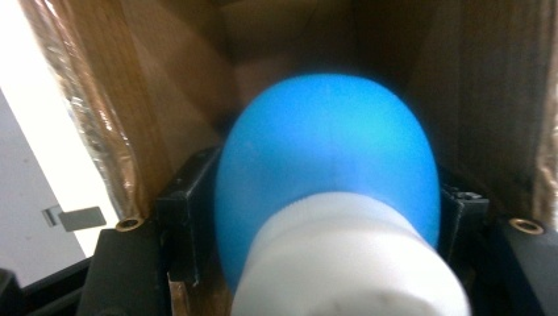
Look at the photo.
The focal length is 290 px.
Question: Need to know if the spot at 94,233 is further from the camera than the spot at 120,96.
A. No B. Yes
Answer: B. Yes

Question: The spot at 484,34 closer than 10 centimeters to the lens?
A. Yes B. No
Answer: A. Yes

Question: What is the depth value of the spot at 296,58?
A. 7.6 centimeters B. 20.4 centimeters C. 12.5 centimeters D. 33.5 centimeters
Answer: B. 20.4 centimeters

Question: Please report the distance between the lens and the spot at 94,25.
A. 1.8 centimeters B. 6.3 centimeters C. 1.0 centimeters D. 3.4 centimeters
Answer: B. 6.3 centimeters

Question: camera to the spot at 246,48 distance pls
A. 20.3 centimeters B. 43.0 centimeters
Answer: A. 20.3 centimeters

Question: Is it more than 4 centimeters from the camera to the spot at 158,17?
A. No B. Yes
Answer: B. Yes

